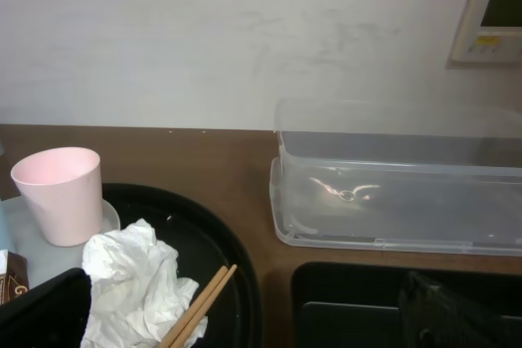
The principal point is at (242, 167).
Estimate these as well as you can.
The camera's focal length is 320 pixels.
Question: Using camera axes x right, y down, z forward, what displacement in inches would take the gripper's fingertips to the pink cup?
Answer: (-6.6, -0.6, 7.5)

